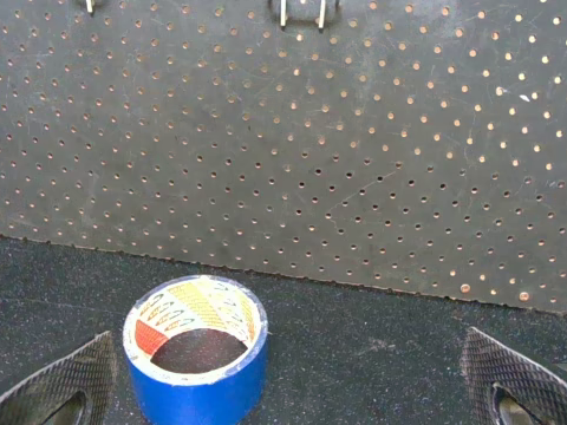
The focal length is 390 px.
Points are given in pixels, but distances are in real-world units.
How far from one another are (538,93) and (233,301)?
0.27m

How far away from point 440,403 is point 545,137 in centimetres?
20.8

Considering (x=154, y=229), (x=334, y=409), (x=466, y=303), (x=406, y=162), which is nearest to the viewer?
(x=334, y=409)

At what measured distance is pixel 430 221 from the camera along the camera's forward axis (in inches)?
12.72

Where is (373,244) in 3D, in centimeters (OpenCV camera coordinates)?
(8.0, 2.9, 33.9)

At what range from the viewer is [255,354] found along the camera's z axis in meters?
0.24

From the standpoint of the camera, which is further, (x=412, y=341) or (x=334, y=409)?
(x=412, y=341)

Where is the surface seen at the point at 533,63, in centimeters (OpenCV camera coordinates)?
(17.6, -10.5, 26.9)

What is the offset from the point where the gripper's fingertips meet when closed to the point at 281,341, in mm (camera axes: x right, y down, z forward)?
(-3, 68, 198)

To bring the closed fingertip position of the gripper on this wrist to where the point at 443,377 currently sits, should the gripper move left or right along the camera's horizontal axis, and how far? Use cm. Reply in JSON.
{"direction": "right", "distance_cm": 11.4}

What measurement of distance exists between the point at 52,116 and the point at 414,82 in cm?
30.8

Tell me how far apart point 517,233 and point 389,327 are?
0.434 ft

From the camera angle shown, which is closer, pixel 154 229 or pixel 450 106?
pixel 450 106

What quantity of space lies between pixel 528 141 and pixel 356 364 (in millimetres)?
212

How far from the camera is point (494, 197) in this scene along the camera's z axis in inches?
12.12

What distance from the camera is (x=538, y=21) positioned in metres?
0.26

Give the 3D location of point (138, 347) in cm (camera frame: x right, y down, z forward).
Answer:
(-8.7, 8.2, 23.3)

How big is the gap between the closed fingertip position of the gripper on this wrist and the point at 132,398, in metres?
0.20

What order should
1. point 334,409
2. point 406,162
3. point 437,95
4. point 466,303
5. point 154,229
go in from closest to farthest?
point 334,409, point 437,95, point 406,162, point 466,303, point 154,229

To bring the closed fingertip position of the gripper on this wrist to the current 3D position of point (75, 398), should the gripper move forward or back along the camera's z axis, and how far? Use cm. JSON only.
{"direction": "back", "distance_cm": 2.0}

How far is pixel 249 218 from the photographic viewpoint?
350mm

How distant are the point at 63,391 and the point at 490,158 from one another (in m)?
0.31

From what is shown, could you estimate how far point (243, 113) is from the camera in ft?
1.04

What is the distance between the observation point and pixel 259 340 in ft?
0.80

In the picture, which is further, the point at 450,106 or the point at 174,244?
the point at 174,244

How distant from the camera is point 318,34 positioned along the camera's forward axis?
28.6cm

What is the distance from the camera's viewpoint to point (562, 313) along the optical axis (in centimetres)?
33.5
